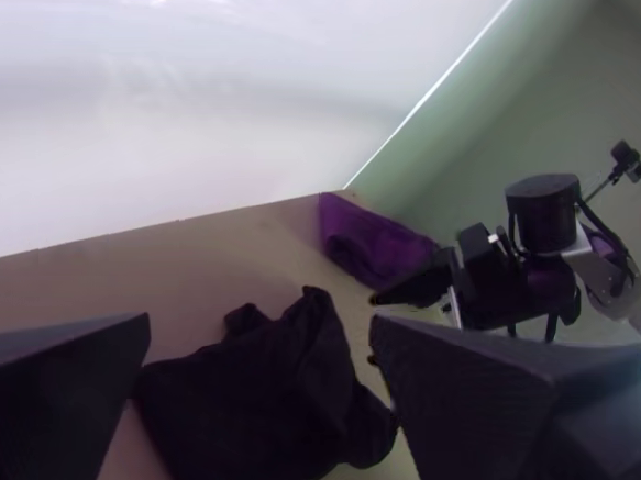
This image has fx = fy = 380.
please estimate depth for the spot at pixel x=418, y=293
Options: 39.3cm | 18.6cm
39.3cm
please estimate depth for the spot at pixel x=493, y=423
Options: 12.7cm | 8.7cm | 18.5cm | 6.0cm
6.0cm
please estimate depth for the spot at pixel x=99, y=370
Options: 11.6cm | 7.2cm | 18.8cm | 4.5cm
7.2cm
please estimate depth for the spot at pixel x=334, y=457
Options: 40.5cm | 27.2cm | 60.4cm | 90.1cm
40.5cm
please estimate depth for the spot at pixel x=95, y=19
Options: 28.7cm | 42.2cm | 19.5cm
28.7cm
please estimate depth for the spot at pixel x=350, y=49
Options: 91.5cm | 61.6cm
61.6cm
